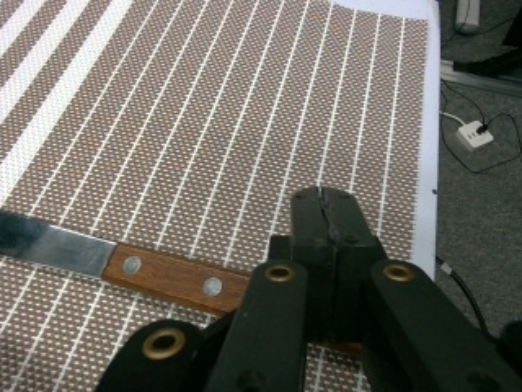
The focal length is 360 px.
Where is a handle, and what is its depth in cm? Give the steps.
Location: (199, 285)
Edge pixels: (169, 299), (180, 258)
Size in pixels = sqrt((180 - 169)^2 + (299 - 258)^2) = 42 px
Actual size ≈ 1.3 cm
Distance = focal length * actual size / size in pixels = 360 * 1.3 / 42 = 11.1 cm
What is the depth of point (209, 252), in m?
0.126
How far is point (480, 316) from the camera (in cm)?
69.8
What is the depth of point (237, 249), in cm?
12.7
